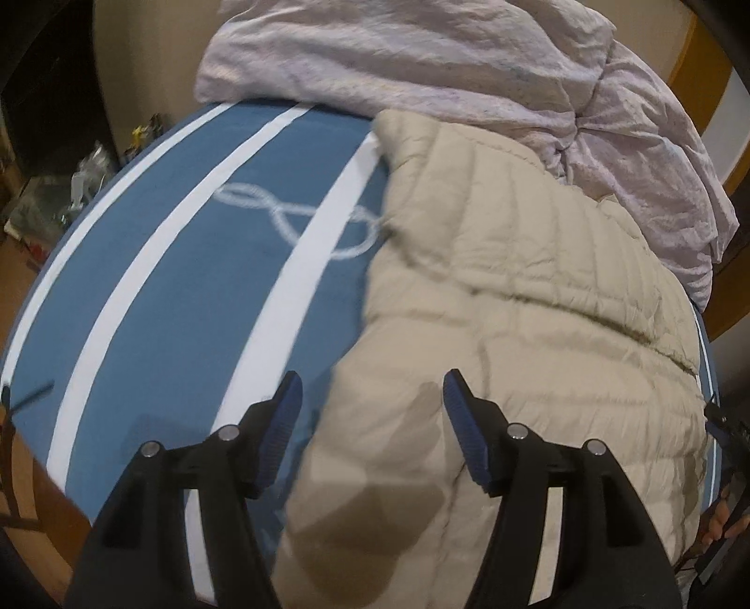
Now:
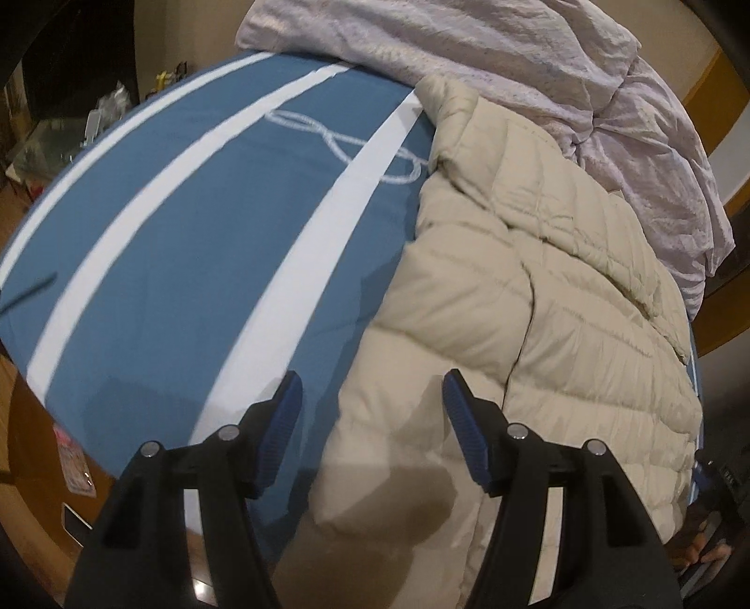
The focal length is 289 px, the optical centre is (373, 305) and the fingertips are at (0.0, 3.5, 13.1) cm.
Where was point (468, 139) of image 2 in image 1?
[422, 193]
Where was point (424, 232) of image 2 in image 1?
[368, 327]
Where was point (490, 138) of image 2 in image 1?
[449, 184]
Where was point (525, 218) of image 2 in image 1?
[493, 277]
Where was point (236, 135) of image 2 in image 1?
[187, 224]
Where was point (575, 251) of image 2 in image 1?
[556, 301]
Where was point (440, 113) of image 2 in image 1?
[393, 161]
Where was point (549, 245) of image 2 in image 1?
[523, 302]
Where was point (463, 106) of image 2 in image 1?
[417, 150]
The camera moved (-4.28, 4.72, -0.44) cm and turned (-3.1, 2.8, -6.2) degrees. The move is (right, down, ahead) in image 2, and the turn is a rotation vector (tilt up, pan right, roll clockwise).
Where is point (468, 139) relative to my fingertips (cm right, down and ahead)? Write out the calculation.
In image 1: (422, 193)
Lens distortion: too large to triangulate
Depth by eye ≈ 19.8 cm
Right of the camera ≈ 7.8 cm
Down from the camera ≈ -13.6 cm
From the fingertips = (right, down, depth) − fingertips = (7.8, -13.6, 19.8) − (0.0, 3.5, 13.1) = (7.8, -17.1, 6.7) cm
Between the fingers? no
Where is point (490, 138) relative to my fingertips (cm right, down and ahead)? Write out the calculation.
In image 1: (449, 184)
Lens distortion: too large to triangulate
Depth by eye ≈ 21.0 cm
Right of the camera ≈ 10.3 cm
Down from the camera ≈ -14.8 cm
From the fingertips = (right, down, depth) − fingertips = (10.3, -14.8, 21.0) − (0.0, 3.5, 13.1) = (10.3, -18.3, 7.9) cm
Between the fingers? no
